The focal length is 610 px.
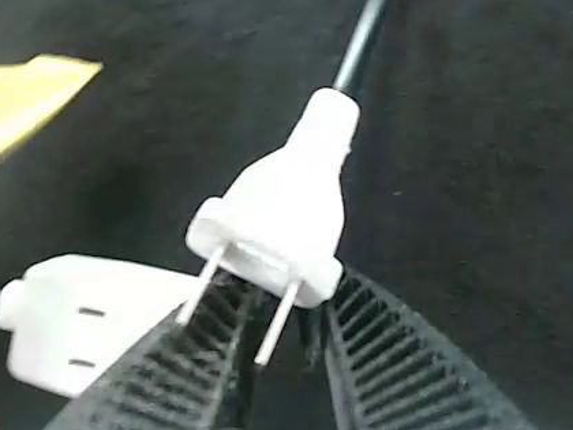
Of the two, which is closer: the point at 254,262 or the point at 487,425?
the point at 487,425

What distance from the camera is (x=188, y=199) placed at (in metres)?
0.157

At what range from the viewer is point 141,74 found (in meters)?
0.159

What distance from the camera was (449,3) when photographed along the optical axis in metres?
0.144

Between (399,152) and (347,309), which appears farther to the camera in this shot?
(399,152)

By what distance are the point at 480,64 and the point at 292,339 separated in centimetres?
8.1

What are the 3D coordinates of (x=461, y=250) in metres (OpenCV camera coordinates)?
(0.042, 0.009, 0.144)

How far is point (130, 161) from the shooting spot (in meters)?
0.160

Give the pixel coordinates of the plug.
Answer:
(273, 216)

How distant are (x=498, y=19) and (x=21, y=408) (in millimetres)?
153

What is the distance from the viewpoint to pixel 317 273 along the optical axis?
113 mm

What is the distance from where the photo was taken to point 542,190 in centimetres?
14.0

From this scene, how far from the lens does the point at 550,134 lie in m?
0.140

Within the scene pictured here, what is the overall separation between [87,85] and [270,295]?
0.264ft

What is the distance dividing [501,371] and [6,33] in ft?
0.491

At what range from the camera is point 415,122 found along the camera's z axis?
147 millimetres

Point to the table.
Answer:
[558, 73]

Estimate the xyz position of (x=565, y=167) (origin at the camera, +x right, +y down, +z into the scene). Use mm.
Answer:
(66, -11, 139)

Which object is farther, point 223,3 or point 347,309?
point 223,3
